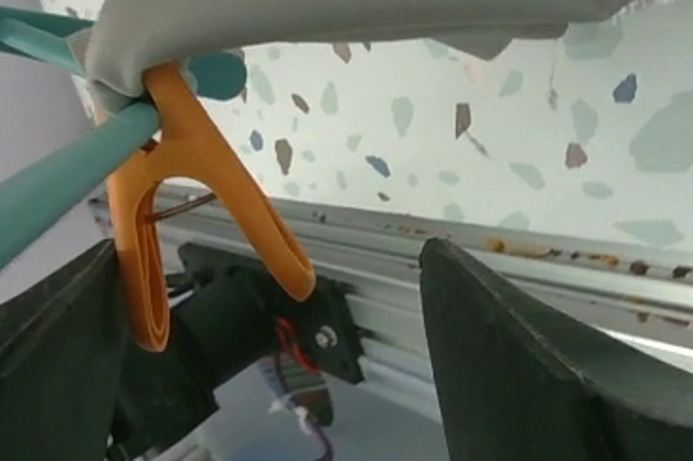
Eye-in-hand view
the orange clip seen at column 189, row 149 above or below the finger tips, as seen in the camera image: above
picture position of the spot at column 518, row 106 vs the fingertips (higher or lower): higher
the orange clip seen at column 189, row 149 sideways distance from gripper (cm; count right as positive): -1.4
